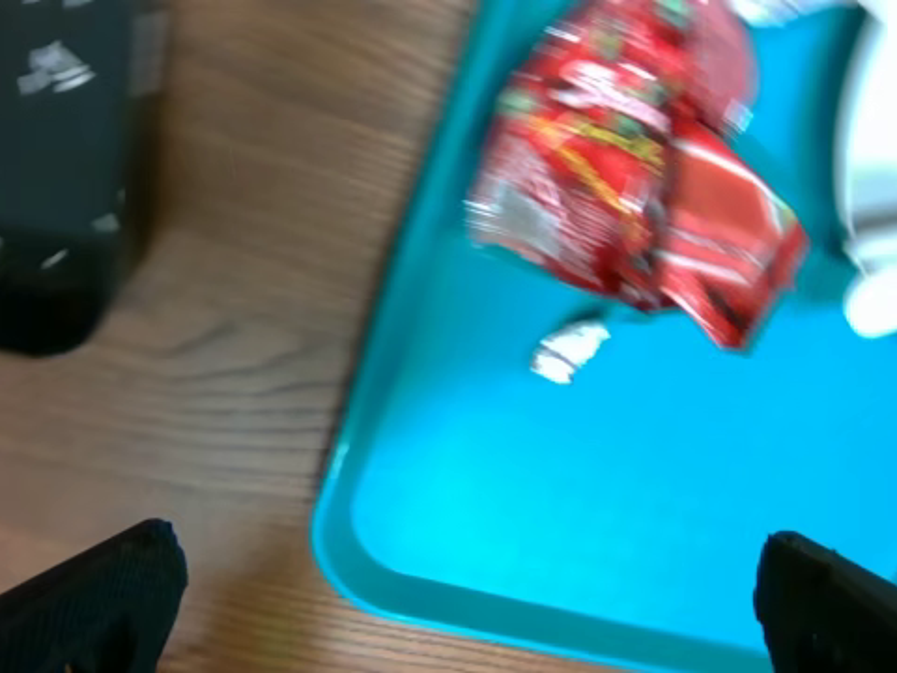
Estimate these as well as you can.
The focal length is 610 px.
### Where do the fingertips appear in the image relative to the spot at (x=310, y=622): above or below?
Above

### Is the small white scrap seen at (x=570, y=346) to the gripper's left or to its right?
Right

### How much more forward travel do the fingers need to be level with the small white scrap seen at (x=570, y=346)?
14.2 cm

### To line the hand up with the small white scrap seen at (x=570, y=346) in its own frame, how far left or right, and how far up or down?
4.0 cm to the right; 3.6 cm down

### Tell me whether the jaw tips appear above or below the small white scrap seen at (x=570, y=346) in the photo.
Below

